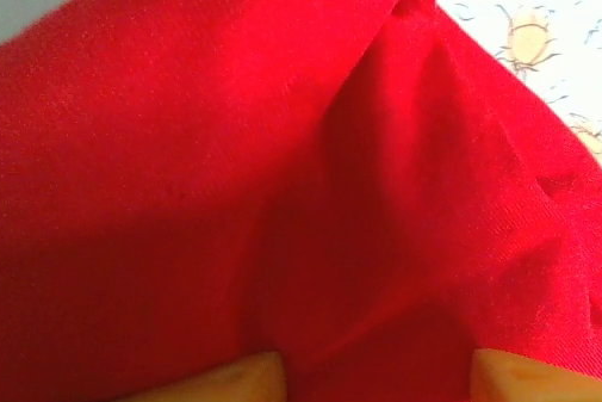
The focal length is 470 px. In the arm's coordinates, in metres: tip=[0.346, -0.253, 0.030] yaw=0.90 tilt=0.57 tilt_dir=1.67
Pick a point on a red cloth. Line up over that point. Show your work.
Red cloth: pixel (250, 149)
Going straight down, the gripper lands at: (376, 371)
Error right in the image: about -0.023 m
Error up in the image: about 0.044 m
Image right, in the arm's axes = (cos(yaw), sin(yaw)) = (cos(0.90), sin(0.90)) = (0.622, 0.783)
Image up, in the arm's axes = (-sin(yaw), cos(yaw)) = (-0.783, 0.622)
Move = error right * image right + error up * image up = -0.023 * (0.622, 0.783) + 0.044 * (-0.783, 0.622) = (-0.049, 0.009) m
Goal = tip + move = (0.346, -0.253) + (-0.049, 0.009) = (0.297, -0.244) m
Length of the move = sqrt((-0.049)^2 + 0.009^2) = 0.050 m
Lined up before moving (within 0.02 m)? 0.050 >= 0.02, so no
